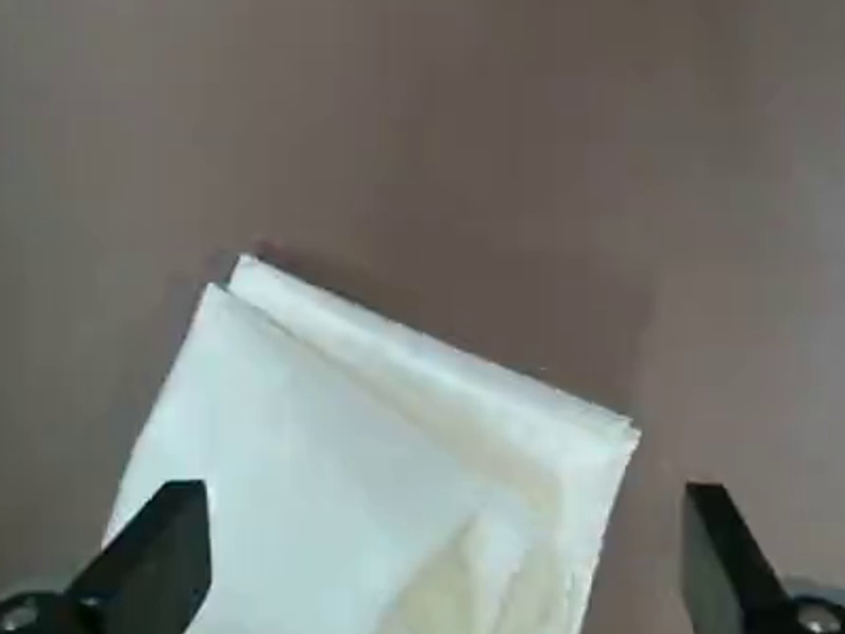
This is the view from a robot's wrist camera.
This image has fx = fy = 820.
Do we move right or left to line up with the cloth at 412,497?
That's left.
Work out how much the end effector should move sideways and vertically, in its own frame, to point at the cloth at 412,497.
The gripper should go 27 millimetres left and 79 millimetres down.
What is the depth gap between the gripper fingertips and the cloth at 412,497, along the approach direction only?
Roughly 166 millimetres.
